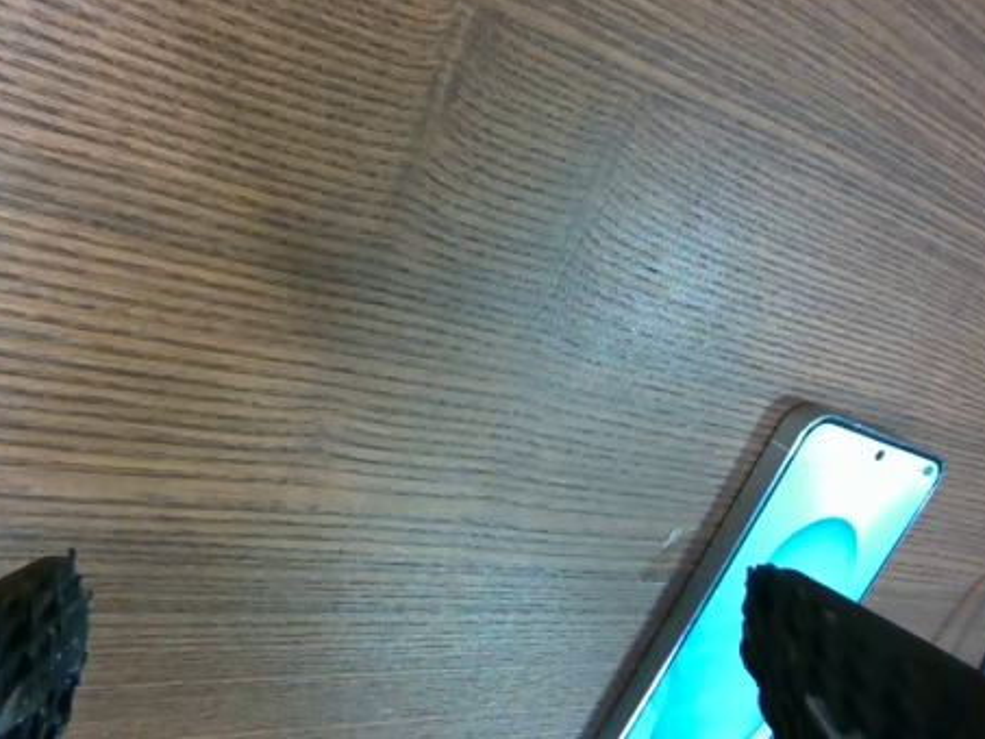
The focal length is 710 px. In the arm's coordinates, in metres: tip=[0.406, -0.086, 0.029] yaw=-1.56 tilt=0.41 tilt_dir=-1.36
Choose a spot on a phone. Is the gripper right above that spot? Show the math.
Phone: at (840, 487)
Where the gripper would land: (332, 451)
Offset right in the image ≈ 0.138 m
Offset up in the image ≈ -0.036 m
Image right, in the arm's axes = (cos(yaw), sin(yaw)) = (cos(-1.56), sin(-1.56)) = (0.011, -1.000)
Image up, in the arm's axes = (-sin(yaw), cos(yaw)) = (1.000, 0.011)
Move = offset right * image right + offset up * image up = 0.138 * (0.011, -1.000) + (-0.036) * (1.000, 0.011) = (-0.034, -0.138) m
New position = tip + move = (0.406, -0.086) + (-0.034, -0.138) = (0.372, -0.224) m
Distance to move = sqrt((-0.034)^2 + (-0.138)^2) = 0.142 m
Lined up (within 0.02 m)? 0.142 >= 0.02, so no
